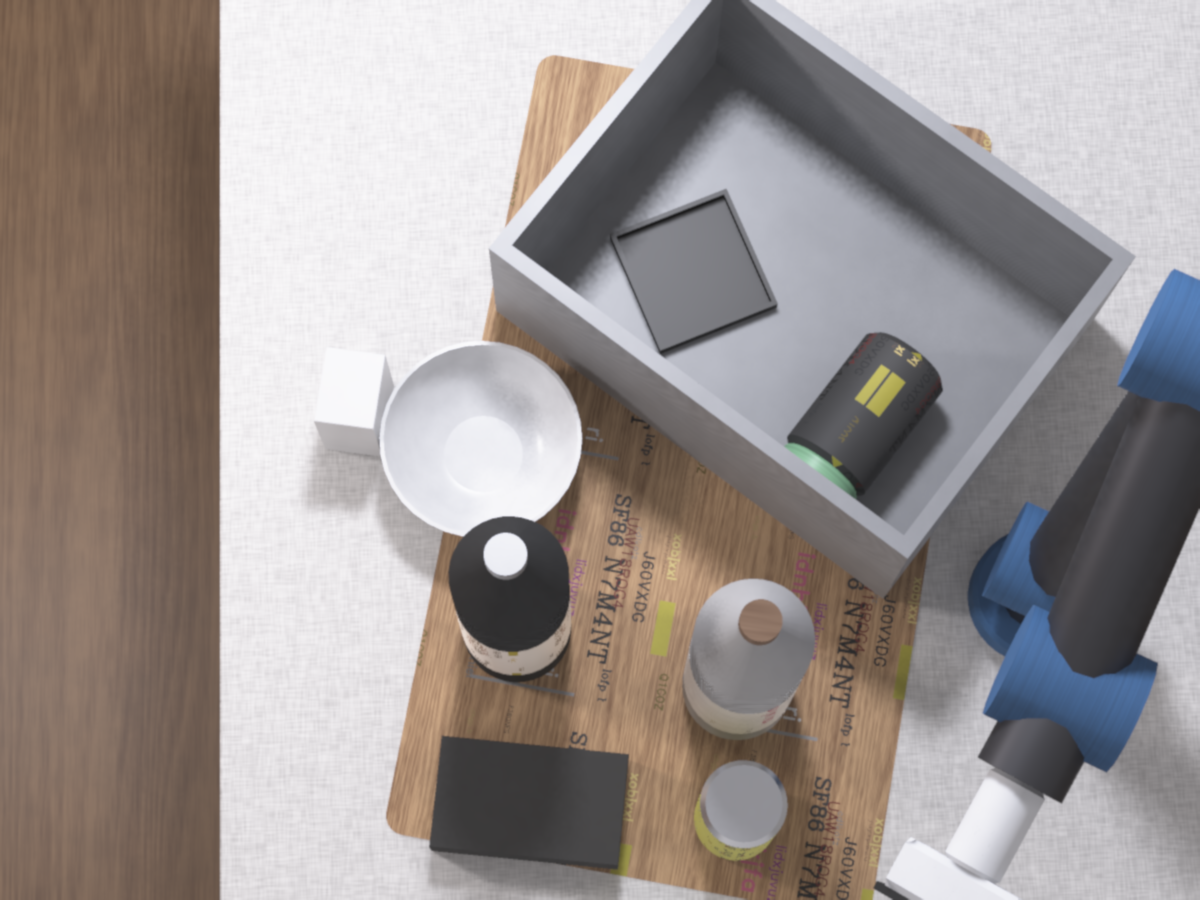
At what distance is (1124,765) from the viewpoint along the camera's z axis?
210.8cm

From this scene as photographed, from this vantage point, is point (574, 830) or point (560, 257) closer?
point (574, 830)

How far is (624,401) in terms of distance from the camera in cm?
216.0

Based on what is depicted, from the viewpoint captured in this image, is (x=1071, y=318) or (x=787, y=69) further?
(x=787, y=69)

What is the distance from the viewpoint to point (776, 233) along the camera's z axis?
2.207m

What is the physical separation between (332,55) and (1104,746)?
36.82 inches

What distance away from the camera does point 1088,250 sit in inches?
80.55

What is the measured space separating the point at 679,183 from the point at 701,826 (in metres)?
0.552

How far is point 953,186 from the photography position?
6.956 feet

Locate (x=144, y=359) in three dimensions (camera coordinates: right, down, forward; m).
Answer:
(-0.493, -0.098, 2.843)

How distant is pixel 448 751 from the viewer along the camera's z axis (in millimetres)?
2071

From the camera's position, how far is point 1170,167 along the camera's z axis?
87.64 inches

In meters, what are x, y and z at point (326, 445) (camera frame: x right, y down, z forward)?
(-0.224, -0.004, 2.152)

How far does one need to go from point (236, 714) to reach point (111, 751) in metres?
0.674

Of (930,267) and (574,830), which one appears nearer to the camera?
(574,830)

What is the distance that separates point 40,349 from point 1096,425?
1222mm

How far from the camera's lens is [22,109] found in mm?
2909
